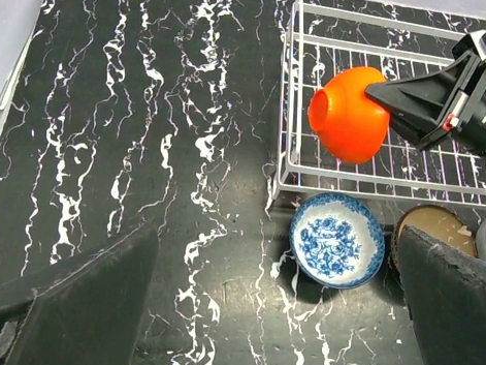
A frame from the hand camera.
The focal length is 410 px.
Q1. Along the line the hand is pointing, how far ahead of the fingertips does the blue-and-white bowl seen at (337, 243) lie in cm?
A1. Projected onto the approach axis, the distance from the fingertips to the blue-and-white bowl comes to 19.3 cm.

Q2. Align with the blue-and-white bowl: left or right?
A2. With the gripper as reference, the blue-and-white bowl sits to the right.

